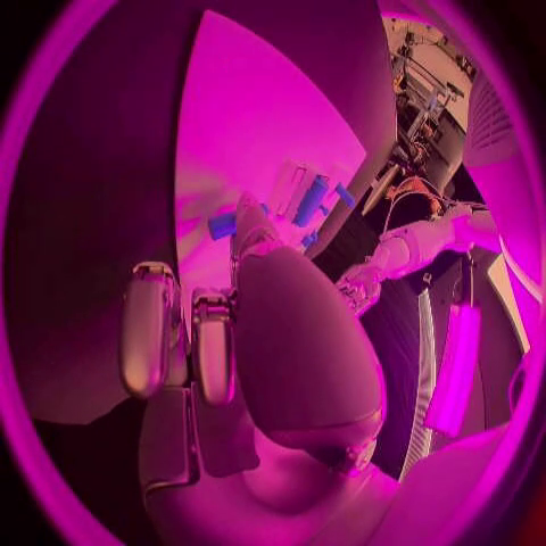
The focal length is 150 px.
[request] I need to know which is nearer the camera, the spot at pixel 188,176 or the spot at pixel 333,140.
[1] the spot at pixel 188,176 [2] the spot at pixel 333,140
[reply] [1] the spot at pixel 188,176
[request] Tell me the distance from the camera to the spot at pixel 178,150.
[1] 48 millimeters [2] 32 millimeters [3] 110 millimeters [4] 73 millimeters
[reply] [4] 73 millimeters
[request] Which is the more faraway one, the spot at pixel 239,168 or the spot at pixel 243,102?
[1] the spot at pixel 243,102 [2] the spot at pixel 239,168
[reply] [2] the spot at pixel 239,168
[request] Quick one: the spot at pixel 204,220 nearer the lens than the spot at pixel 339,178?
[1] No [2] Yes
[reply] [2] Yes
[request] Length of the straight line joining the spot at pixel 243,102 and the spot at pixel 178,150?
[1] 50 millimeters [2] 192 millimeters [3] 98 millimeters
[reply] [1] 50 millimeters
